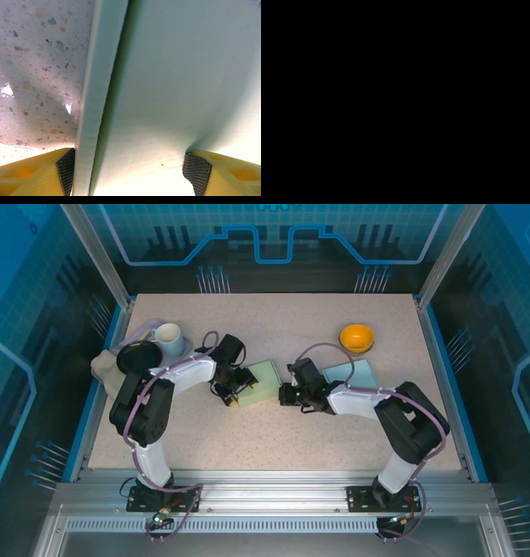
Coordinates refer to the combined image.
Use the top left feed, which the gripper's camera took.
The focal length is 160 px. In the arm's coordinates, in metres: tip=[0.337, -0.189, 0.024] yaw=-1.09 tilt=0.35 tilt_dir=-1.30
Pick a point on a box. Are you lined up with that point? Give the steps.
Box: at (163, 81)
Going straight down, the gripper lands at: (128, 146)
Error right in the picture ≈ 0.021 m
Error up in the picture ≈ 0.040 m
Picture right, in the arm's axes = (cos(yaw), sin(yaw)) = (cos(-1.09), sin(-1.09)) = (0.462, -0.887)
Picture up, in the arm's axes = (-sin(yaw), cos(yaw)) = (0.887, 0.462)
Move = error right · picture right + error up · picture up = 0.021 · (0.462, -0.887) + 0.040 · (0.887, 0.462) = (0.045, 0.000) m
Target = tip + move = (0.337, -0.189) + (0.045, 0.000) = (0.382, -0.189) m
Distance to move = √(0.045² + 0.000²) = 0.045 m
Lined up (within 0.02 m)? 0.045 ≥ 0.02, so no
